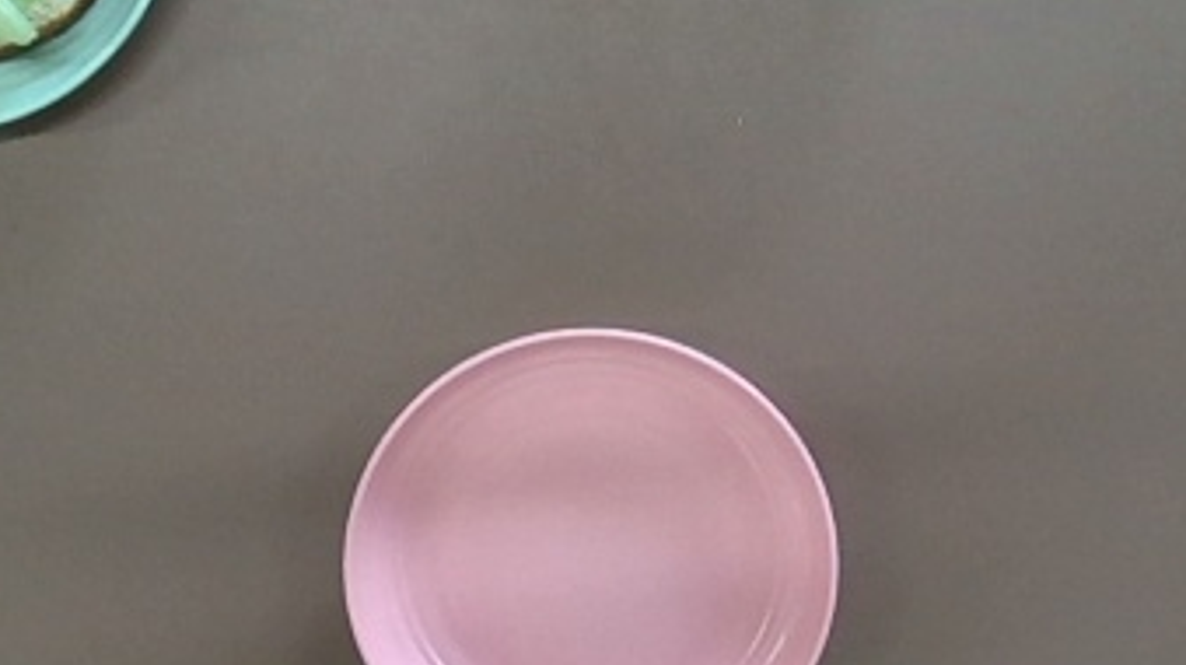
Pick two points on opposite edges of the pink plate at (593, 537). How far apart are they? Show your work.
True size ≈ 19.5 cm
Edges: (348, 567), (834, 567)
Apparent size = 834 − 348 = 486 px
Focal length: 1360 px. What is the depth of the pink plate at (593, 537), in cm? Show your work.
Distance = focal length × true size / apparent size = 1360 × 19.5 / 486 = 54.6 cm
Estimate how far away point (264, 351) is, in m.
0.553
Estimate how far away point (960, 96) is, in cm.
53.2
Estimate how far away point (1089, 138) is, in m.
0.534
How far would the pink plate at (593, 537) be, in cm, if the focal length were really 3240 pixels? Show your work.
Distance = focal length × true size / apparent size = 3240 × 19.5 / 486 = 130.0 cm
